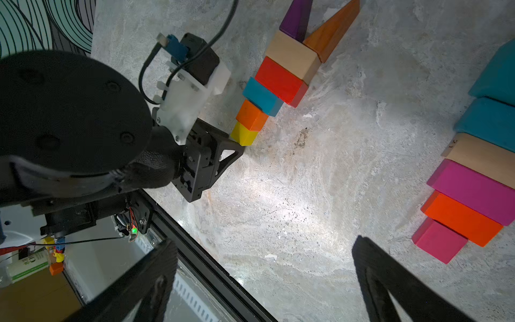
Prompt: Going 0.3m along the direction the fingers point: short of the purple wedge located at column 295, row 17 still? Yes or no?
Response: no

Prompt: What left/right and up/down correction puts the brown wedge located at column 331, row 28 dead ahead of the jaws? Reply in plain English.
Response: To point right at the brown wedge located at column 331, row 28, I need to shift 0.074m right and 0.119m up.

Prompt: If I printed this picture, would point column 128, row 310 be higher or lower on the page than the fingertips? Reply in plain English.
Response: In the picture, point column 128, row 310 appears lower than the fingertips.

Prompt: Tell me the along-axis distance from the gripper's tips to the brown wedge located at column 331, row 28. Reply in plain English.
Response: The gripper's remaining advance to be level with the brown wedge located at column 331, row 28 is 0.175m.

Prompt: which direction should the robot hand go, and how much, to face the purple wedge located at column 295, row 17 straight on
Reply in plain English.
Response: To face the purple wedge located at column 295, row 17 head-on, the hand should translate 0.036m right and 0.132m up.

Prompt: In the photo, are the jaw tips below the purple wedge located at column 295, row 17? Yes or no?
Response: Yes.

